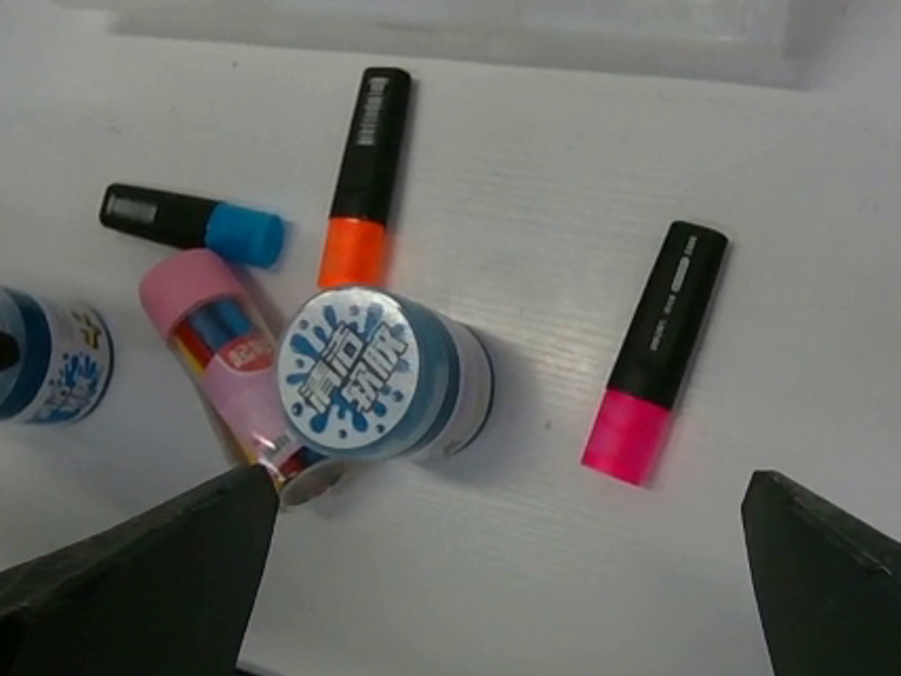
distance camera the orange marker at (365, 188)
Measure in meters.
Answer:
~0.365 m
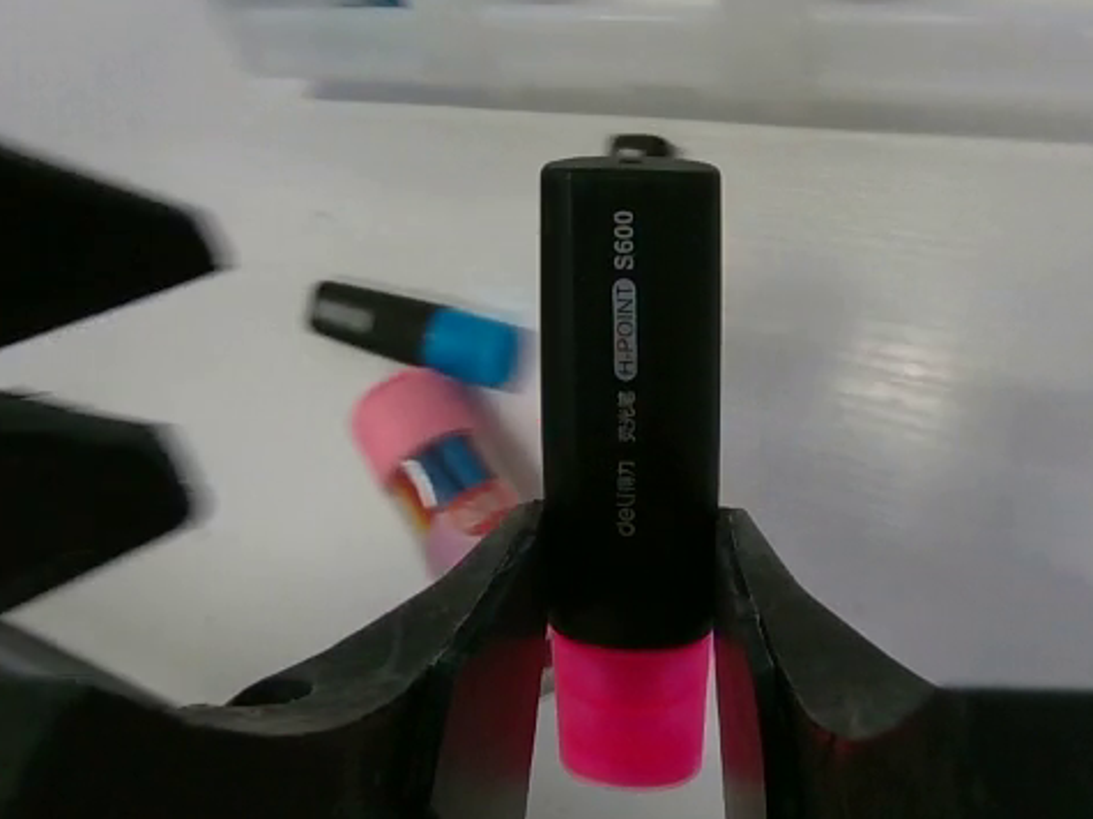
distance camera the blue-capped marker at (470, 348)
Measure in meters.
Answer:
~0.341 m
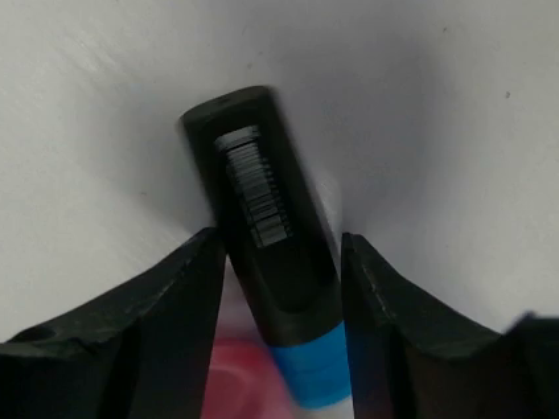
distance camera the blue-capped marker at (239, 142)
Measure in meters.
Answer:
~0.124 m
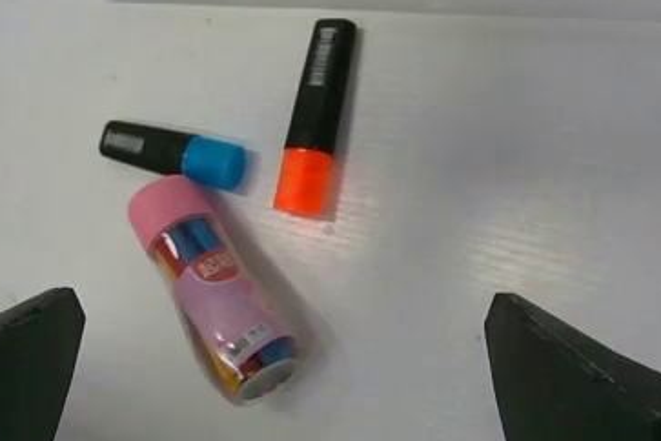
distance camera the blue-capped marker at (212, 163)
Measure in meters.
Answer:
~0.392 m
